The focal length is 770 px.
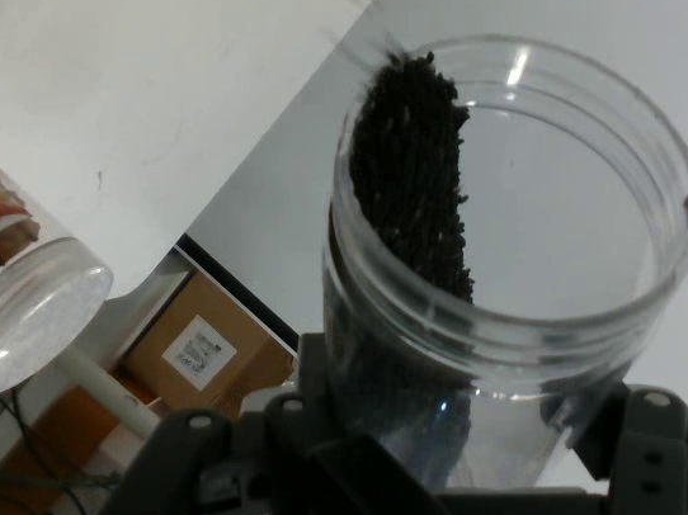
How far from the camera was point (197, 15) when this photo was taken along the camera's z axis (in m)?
0.482

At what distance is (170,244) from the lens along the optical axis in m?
0.777

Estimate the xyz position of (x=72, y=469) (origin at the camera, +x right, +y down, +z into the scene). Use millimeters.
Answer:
(-423, 333, 1190)

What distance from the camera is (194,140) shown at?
0.626 metres

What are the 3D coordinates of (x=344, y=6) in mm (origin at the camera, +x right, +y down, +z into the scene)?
(0, -225, 698)

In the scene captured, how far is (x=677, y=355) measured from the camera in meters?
0.891

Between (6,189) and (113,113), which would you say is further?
(113,113)

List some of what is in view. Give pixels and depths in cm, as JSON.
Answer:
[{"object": "pale-lidded jar", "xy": [5, 313], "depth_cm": 25.9}]

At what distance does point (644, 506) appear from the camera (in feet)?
0.343

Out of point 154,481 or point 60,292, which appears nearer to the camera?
point 154,481

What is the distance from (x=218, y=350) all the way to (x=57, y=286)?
106.5cm

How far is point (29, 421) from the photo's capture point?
3.930 feet

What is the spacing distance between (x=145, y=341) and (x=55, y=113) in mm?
961

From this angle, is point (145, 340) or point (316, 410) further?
point (145, 340)

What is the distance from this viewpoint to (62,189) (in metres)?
0.498

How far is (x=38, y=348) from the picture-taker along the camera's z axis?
0.959ft

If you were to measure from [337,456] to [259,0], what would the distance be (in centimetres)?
48.0

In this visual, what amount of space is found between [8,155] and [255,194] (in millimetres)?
547
